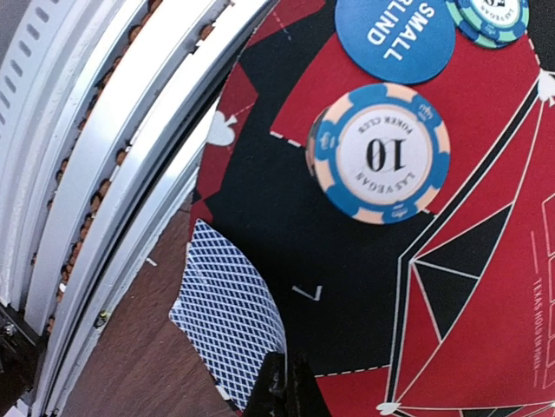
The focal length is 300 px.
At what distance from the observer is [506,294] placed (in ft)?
0.400

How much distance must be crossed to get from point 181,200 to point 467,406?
0.766 feet

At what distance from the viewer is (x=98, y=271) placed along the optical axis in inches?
5.86

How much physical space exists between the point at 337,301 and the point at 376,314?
0.070 feet

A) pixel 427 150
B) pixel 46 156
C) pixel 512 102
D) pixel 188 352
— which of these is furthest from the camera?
pixel 188 352

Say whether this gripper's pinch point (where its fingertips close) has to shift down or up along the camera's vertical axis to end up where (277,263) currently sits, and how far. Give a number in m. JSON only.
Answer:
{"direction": "up", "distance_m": 0.030}

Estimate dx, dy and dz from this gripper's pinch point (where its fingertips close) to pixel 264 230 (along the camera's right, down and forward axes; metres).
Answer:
(-0.009, -0.044, 0.030)

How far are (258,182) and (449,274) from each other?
98 millimetres

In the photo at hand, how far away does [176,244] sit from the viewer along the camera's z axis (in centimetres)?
13.2

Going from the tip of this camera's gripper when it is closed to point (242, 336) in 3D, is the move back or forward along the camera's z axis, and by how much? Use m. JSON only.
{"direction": "forward", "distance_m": 0.018}

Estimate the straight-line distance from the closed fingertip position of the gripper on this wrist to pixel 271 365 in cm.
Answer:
1.4

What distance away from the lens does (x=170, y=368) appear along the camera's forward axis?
16.0 centimetres

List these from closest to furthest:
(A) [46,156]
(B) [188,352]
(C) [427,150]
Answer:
(C) [427,150]
(A) [46,156]
(B) [188,352]

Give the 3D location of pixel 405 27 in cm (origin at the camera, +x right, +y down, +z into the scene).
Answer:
(4.7, -6.7, 9.1)

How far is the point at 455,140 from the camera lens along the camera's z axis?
0.343ft

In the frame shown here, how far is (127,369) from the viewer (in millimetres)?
167

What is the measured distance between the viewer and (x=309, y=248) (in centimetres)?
12.3

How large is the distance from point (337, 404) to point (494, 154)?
16.4 cm

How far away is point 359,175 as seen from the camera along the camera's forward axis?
0.261ft

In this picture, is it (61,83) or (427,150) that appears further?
(61,83)

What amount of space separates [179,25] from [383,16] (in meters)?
0.082

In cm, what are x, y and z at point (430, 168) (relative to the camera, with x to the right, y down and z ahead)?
(4.3, -1.1, 7.7)

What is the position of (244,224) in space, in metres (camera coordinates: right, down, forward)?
(-0.015, 0.008, 0.122)

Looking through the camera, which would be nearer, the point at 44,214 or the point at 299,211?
the point at 299,211

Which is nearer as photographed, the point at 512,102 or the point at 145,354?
the point at 512,102

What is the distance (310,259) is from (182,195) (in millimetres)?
63

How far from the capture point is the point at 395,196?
80 mm
